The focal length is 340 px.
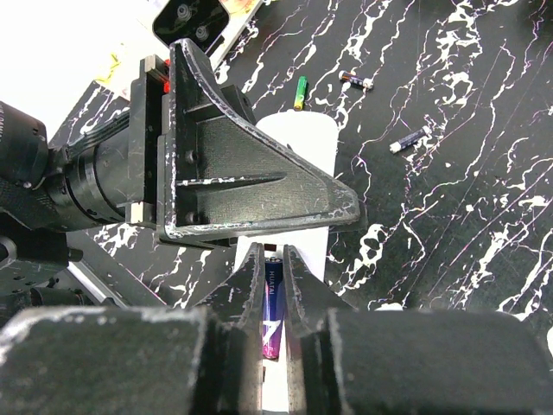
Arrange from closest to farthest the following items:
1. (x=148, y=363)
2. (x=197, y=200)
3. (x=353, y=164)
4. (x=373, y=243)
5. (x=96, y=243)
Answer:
(x=148, y=363) < (x=197, y=200) < (x=373, y=243) < (x=353, y=164) < (x=96, y=243)

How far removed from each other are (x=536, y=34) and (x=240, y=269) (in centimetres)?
41.8

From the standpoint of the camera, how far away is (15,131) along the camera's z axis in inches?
6.45

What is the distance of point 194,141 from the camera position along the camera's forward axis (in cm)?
16.6

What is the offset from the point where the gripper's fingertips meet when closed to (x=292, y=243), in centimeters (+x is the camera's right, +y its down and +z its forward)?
(0.7, -0.5, 0.4)

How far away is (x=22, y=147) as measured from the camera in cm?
16.7

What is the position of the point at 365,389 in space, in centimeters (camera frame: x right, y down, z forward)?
(0.8, 1.7, 3.2)

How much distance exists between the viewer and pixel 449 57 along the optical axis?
1.222ft

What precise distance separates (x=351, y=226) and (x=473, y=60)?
317 millimetres

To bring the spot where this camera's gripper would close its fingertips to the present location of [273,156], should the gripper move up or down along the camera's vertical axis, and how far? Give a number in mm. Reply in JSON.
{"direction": "up", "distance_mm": 44}

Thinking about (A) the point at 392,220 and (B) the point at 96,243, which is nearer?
(A) the point at 392,220

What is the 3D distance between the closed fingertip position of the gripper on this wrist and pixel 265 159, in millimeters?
43

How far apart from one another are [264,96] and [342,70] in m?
0.103

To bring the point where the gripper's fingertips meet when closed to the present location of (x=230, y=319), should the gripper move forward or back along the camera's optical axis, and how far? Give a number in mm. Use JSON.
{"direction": "back", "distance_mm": 76}

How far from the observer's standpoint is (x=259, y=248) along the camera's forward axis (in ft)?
0.470

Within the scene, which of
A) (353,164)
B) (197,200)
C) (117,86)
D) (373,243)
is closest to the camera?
(197,200)

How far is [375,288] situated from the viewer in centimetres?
32.8

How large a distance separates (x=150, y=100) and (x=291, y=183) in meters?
0.083

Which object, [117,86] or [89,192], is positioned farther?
[117,86]

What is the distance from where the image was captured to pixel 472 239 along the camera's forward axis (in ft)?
1.025

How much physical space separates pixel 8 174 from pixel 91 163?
37 millimetres

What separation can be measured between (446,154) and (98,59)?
22.43 inches

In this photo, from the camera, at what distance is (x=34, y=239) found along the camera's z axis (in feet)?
0.704

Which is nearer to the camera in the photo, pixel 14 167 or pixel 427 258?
pixel 14 167

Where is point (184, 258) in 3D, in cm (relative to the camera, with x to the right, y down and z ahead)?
(-11.5, 5.7, 40.7)

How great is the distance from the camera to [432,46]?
0.383 meters

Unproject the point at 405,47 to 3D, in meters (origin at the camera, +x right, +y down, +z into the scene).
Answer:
(0.148, -0.193, 0.394)
